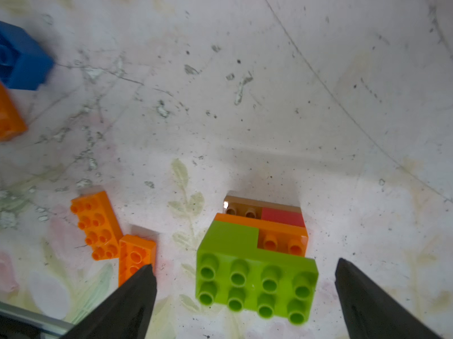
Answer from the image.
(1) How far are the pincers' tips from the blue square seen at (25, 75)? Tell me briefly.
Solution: The distance separating the blue square seen at (25, 75) from the fingertips is 20.9 cm.
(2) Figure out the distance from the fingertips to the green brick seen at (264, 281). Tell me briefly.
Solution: The green brick seen at (264, 281) sits 1.1 cm from the gripper's fingertips.
